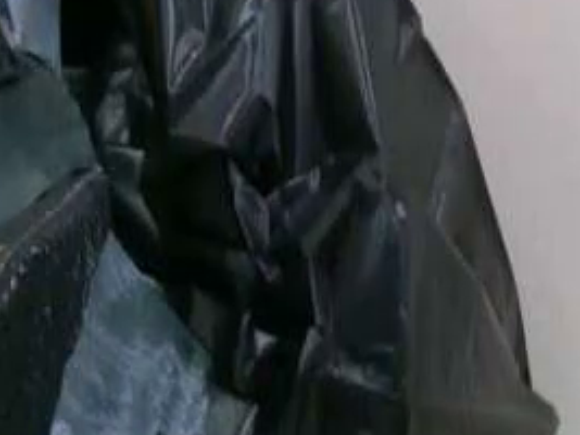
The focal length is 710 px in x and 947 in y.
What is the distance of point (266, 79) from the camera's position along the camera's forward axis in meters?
0.23

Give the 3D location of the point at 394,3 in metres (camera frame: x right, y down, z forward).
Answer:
(0.036, -0.055, 0.242)

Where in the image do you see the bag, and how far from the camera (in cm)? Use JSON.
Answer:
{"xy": [276, 262], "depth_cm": 21.1}

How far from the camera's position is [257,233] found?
0.710 feet

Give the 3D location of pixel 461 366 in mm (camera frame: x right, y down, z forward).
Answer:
(53, 34, 218)

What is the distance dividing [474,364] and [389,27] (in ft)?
0.29

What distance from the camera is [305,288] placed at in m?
0.20

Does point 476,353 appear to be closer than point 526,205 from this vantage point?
Yes

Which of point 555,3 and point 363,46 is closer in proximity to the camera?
point 363,46

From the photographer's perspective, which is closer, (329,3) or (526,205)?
(329,3)

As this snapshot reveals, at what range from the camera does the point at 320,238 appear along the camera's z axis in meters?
0.21

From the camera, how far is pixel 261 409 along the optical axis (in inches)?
7.92

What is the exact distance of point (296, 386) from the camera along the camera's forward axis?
0.20 meters

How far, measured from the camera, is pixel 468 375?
22.0cm

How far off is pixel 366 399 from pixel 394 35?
0.10 m

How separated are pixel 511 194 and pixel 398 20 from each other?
128 millimetres

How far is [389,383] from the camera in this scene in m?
0.20

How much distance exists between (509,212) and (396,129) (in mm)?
138
